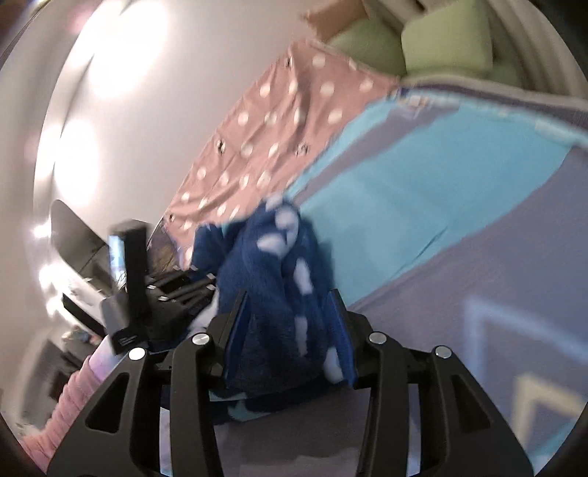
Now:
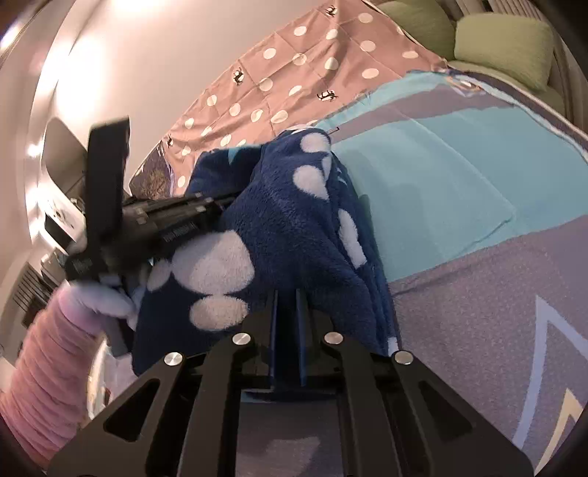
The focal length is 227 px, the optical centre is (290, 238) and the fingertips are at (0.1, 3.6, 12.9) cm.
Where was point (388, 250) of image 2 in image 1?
[342, 283]
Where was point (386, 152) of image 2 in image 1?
[342, 199]
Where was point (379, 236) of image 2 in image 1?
[336, 273]
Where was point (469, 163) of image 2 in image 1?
[408, 189]
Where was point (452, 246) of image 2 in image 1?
[388, 271]
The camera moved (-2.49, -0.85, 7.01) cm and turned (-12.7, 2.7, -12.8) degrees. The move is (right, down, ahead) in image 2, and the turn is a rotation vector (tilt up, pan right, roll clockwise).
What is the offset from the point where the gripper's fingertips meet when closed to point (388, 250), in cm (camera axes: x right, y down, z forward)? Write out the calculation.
Match in image 1: (342, 283)
Lens distortion: too large to triangulate
Depth ≈ 13.9 cm
Right of the camera ≈ 6.4 cm
Down from the camera ≈ 0.7 cm
From the fingertips = (right, down, depth) − fingertips = (6.4, 0.7, 13.9) − (0.1, 3.6, 12.9) = (6.3, -2.9, 1.0) cm
Between the fingers? no
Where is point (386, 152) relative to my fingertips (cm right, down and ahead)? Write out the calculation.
Match in image 1: (342, 199)
Lens distortion: too large to triangulate
Depth ≈ 21.4 cm
Right of the camera ≈ 10.2 cm
Down from the camera ≈ -9.2 cm
From the fingertips = (right, down, depth) − fingertips = (10.2, -9.2, 21.4) − (0.1, 3.6, 12.9) = (10.1, -12.8, 8.5) cm
Between the fingers? no
